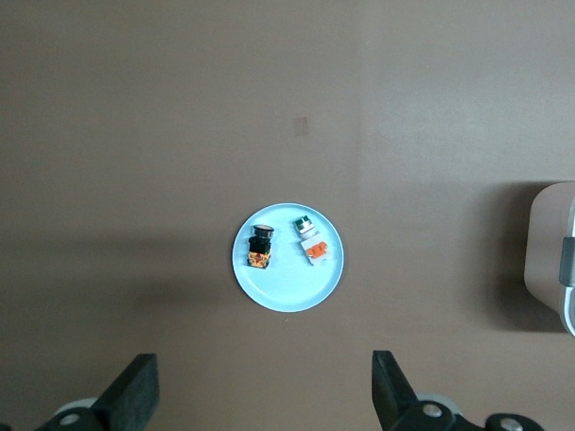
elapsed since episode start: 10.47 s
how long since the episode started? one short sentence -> It has been 10.47 s since the episode started.
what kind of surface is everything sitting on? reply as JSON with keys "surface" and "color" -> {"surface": "plain, smooth flat surface", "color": "greyish brown"}
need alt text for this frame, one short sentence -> Two small bottle-like items rest on a light blue plate, with dark gripper fingers at the bottom edge.
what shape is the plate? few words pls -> Round, a flat disc
Camera distance of the point near (316, 249)? (Unit: cm) Answer in JSON. -> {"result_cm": 58.8}
